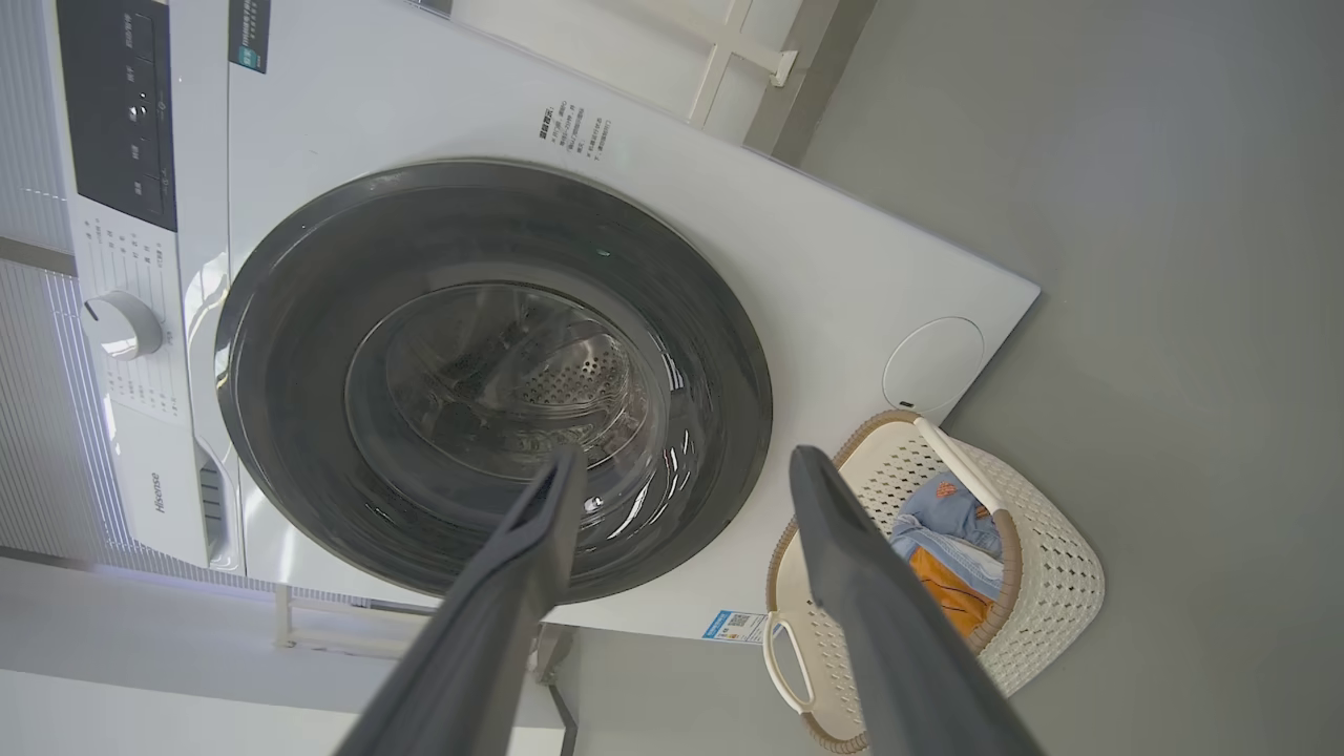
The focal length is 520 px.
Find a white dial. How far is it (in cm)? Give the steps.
Position in the image: (121, 326)
Edge pixels: (110, 293), (132, 359)
Size in the image = sqrt((132 - 110)^2 + (359 - 293)^2) = 70 px
True size: about 5.2 cm
Depth = focal length * true size / size in the image = 520 * 5.2 / 70 = 38.6 cm
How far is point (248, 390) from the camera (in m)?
0.410
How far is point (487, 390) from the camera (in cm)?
50.3
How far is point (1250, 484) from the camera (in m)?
0.321
